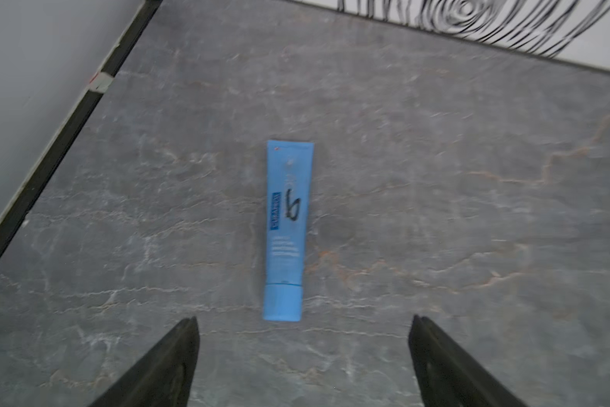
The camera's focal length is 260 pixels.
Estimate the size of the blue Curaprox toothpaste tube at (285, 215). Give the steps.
True size ≈ 14.6 cm
Opposite edges: (279, 320), (290, 142)
Apparent size = √((290 - 279)² + (320 - 142)²) = 178 px
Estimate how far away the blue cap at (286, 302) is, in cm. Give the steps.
True size ≈ 2.8 cm
Opposite edges: (263, 301), (301, 303)
Apparent size = √((301 - 263)² + (303 - 301)²) = 38 px
Distance from the camera = focal length × true size / apparent size = 260 × 2.8 / 38 = 19.2 cm
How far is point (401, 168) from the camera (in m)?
0.263
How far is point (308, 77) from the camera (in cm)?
30.0
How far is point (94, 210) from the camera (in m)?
0.234
